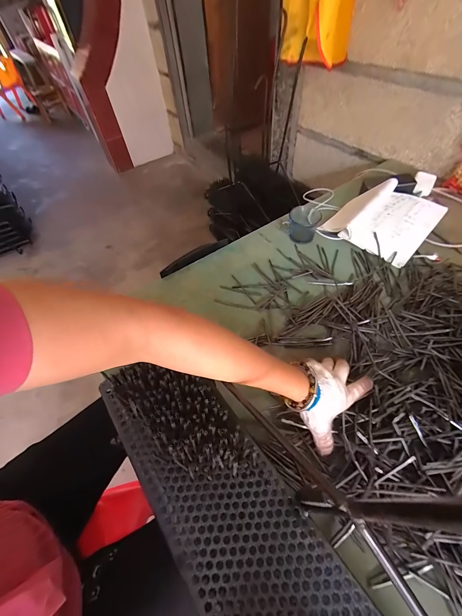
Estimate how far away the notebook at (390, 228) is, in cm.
65.9
